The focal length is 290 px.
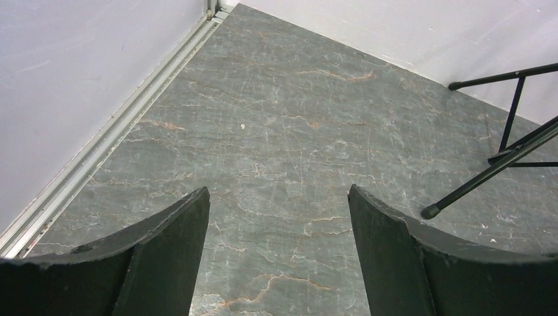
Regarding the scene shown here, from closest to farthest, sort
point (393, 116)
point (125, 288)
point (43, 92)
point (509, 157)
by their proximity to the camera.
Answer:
point (125, 288), point (43, 92), point (509, 157), point (393, 116)

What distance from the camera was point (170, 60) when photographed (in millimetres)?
571

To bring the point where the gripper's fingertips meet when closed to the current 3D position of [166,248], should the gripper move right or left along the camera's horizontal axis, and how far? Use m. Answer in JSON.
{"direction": "left", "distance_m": 0.036}

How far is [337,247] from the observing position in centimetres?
40.1

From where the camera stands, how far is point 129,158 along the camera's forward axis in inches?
15.94

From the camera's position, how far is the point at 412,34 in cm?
59.3

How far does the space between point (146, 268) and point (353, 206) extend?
0.095 metres

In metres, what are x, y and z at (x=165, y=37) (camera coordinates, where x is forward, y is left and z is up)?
(0.556, 0.232, 0.239)

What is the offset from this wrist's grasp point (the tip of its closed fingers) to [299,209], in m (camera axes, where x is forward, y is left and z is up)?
(0.269, -0.025, -0.055)

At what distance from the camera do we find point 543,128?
40.7 centimetres

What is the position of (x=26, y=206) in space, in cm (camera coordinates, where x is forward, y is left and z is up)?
(38.1, 34.7, -6.3)

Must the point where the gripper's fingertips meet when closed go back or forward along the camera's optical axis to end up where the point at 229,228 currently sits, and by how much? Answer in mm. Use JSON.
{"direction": "forward", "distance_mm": 235}

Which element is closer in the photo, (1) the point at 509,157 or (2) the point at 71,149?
(1) the point at 509,157

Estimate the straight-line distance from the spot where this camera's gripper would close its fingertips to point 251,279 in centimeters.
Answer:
24.9

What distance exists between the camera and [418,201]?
470 mm

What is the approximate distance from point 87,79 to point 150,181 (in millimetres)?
174

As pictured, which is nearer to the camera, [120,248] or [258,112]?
[120,248]

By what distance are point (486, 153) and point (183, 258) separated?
641 mm

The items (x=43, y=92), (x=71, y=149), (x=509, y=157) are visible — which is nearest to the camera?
(x=43, y=92)

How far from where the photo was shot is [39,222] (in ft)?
1.164

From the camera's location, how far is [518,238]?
0.474m

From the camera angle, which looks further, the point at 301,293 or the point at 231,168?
the point at 231,168

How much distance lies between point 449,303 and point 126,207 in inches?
15.50

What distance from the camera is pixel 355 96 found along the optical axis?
569 millimetres

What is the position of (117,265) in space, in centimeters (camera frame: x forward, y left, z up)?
(6.5, 3.8, -2.4)

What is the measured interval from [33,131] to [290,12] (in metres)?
0.526

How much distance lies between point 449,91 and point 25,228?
80.1 centimetres
